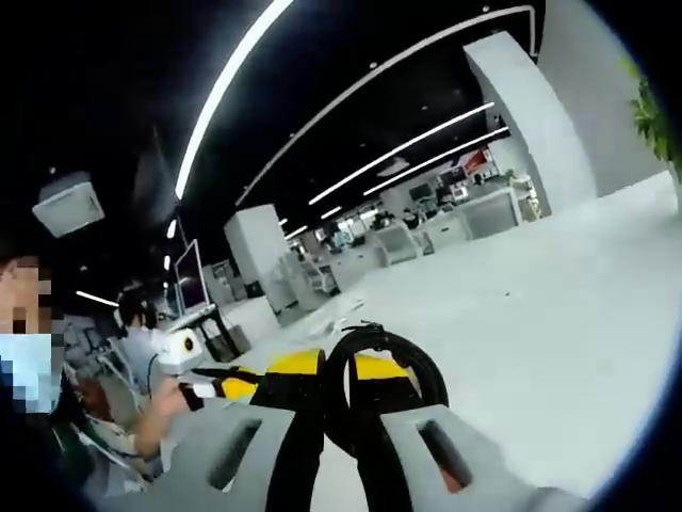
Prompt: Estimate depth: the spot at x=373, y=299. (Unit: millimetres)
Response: 732 mm

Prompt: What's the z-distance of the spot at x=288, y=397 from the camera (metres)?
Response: 0.070 m

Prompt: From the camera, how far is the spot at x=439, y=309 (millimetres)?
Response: 440 mm

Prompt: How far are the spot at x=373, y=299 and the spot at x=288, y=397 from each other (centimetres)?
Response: 68.0 cm

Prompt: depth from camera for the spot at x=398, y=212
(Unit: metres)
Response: 5.158 m

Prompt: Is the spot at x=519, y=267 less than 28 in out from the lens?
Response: Yes

